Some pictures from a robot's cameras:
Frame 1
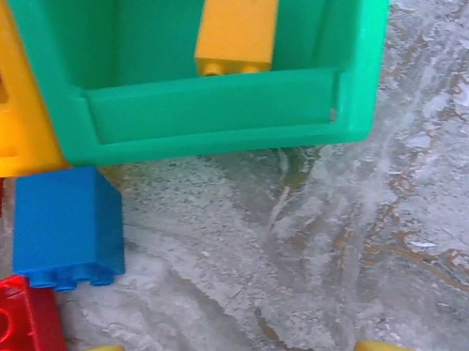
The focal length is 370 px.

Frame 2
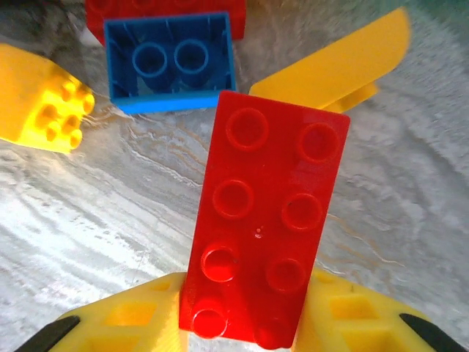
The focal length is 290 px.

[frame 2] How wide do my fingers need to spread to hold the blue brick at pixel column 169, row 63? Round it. 3 cm
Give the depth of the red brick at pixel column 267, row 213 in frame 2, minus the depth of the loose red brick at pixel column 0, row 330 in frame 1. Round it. -7 cm
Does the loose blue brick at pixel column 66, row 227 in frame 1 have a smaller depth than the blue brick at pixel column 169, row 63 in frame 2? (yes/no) No
